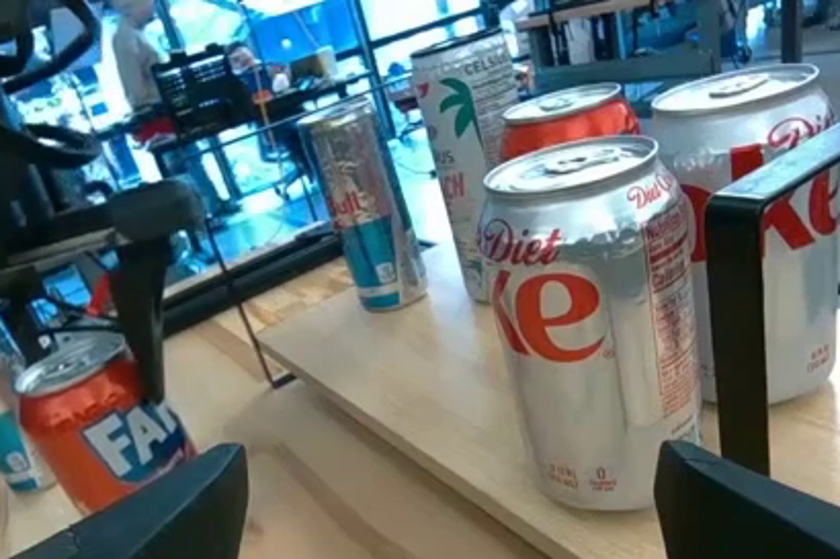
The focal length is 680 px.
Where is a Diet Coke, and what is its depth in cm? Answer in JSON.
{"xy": [589, 226], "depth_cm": 19.2}
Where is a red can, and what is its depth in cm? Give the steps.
Location: (109, 439)
Opposite edges: (44, 456), (143, 390)
Size in the image = √((143 − 44)² + (456 − 390)²) = 119 px
Actual size ≈ 5.1 cm
Distance from the camera = focal length × actual size ÷ size in the image = 680 × 5.1 ÷ 119 = 29.1 cm
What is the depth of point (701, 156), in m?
0.23
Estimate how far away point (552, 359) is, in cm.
21.9
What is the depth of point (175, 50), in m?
2.85
